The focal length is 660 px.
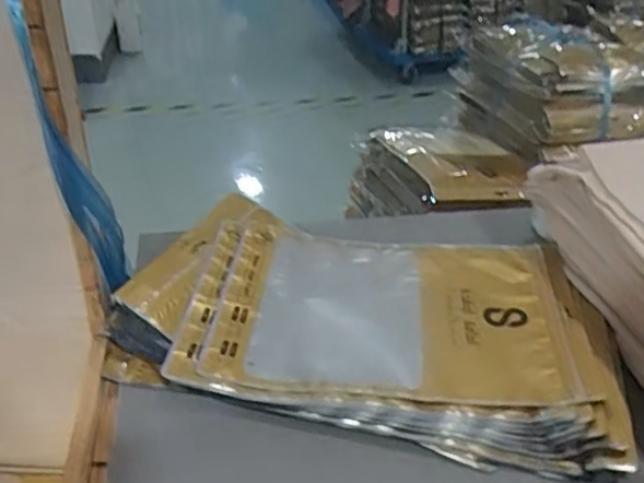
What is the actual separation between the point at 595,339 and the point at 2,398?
64.1cm

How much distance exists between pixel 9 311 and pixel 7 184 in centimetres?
18.4

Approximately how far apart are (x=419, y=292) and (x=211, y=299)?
223 millimetres

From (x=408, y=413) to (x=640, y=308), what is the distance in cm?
22.8

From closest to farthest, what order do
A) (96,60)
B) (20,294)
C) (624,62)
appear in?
(20,294) → (624,62) → (96,60)

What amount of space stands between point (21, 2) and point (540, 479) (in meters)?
0.530

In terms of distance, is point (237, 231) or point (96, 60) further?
point (96, 60)

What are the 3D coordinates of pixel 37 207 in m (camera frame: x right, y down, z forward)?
(-0.254, -0.031, 0.587)

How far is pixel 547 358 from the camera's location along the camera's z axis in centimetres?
62.5

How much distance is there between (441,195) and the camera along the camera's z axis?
1.118m

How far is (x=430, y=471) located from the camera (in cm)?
55.4

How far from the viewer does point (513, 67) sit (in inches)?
51.81

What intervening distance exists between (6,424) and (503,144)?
102.2 centimetres

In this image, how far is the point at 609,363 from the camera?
61.7cm

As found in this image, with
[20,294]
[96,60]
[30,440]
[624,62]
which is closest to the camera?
[20,294]

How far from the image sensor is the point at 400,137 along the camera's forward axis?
48.16 inches

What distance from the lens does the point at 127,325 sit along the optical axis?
2.131ft

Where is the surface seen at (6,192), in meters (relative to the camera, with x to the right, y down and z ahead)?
(-0.279, -0.043, 0.578)

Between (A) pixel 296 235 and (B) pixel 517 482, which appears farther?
(A) pixel 296 235

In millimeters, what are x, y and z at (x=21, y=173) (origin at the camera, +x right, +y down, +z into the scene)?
(-252, -57, 552)

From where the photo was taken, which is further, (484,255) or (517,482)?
(484,255)

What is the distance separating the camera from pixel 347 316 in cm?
70.2

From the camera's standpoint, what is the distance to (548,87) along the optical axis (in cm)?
117.5
